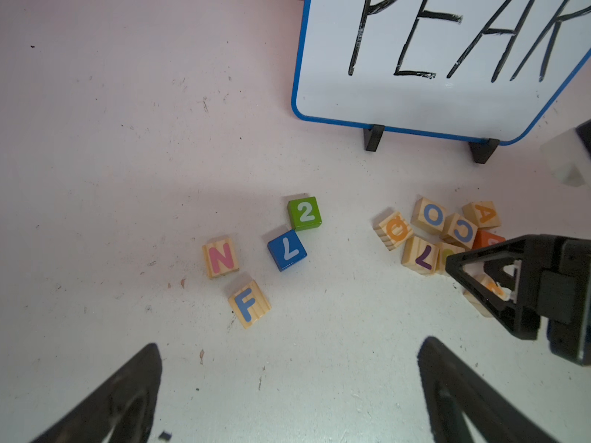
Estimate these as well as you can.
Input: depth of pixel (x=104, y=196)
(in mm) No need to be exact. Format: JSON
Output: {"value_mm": 239}
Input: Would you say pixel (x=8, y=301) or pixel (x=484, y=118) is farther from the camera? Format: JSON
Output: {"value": "pixel (x=484, y=118)"}
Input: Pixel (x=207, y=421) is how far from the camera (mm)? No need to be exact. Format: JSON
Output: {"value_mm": 203}
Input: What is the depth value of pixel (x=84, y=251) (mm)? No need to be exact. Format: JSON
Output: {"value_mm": 221}
